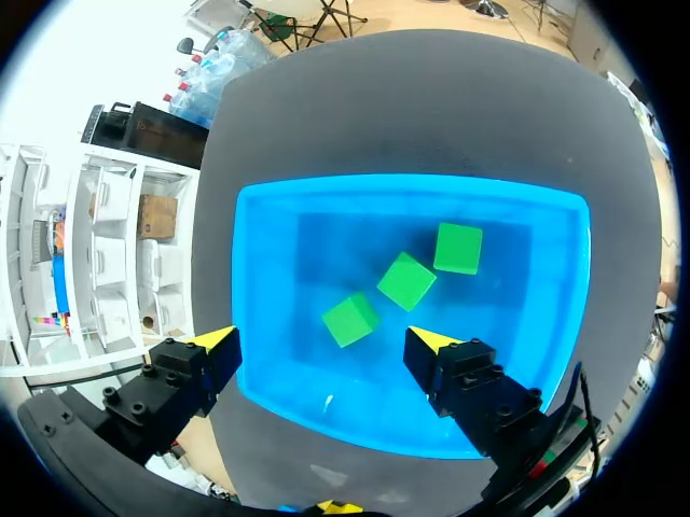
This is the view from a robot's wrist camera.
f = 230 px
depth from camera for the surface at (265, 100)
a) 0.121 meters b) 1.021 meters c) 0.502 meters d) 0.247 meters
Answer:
d
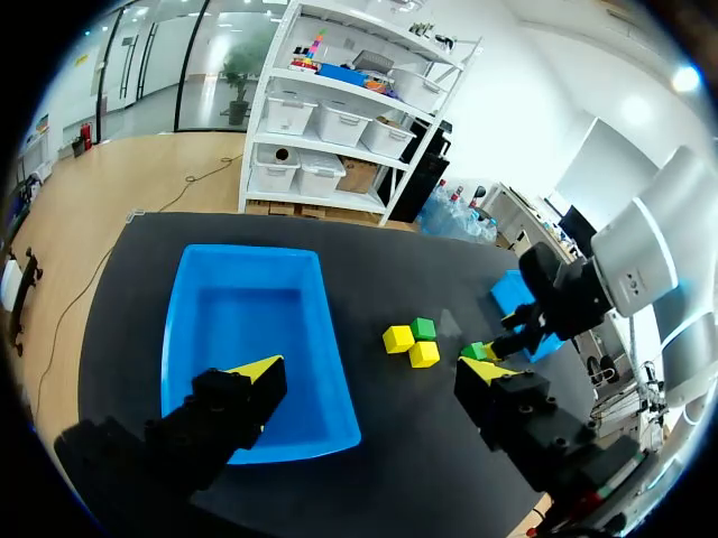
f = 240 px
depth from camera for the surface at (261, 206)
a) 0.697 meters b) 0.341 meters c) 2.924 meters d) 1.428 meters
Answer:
d
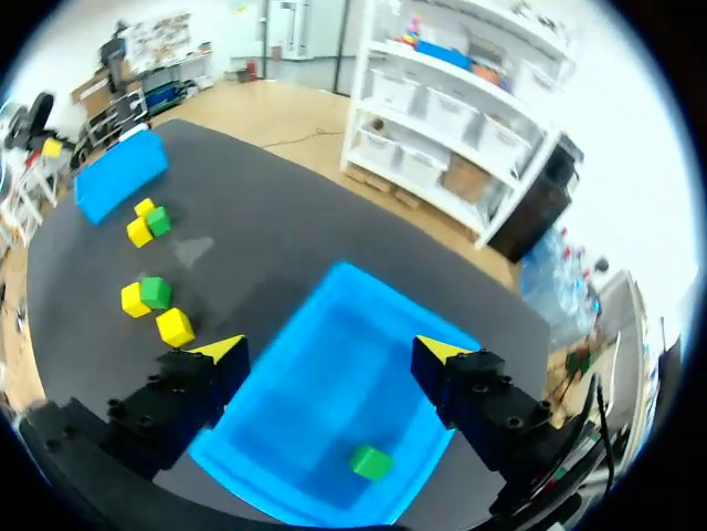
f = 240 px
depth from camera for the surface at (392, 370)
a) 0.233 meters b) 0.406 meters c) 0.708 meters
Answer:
a
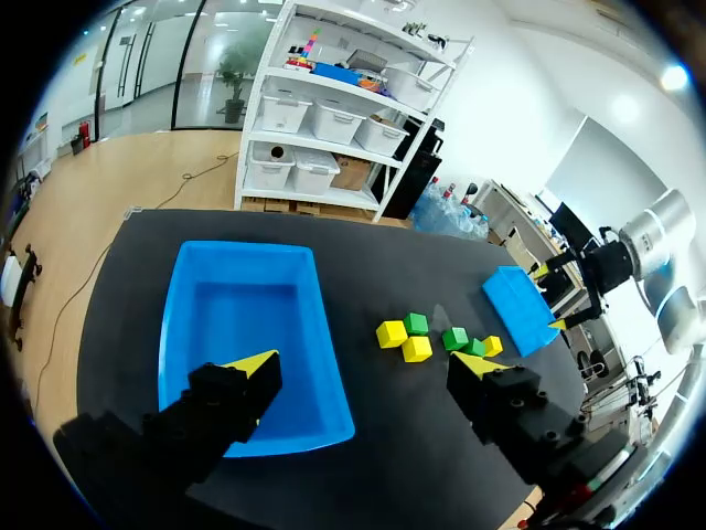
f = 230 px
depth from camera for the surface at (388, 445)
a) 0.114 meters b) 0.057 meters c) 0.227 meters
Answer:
c
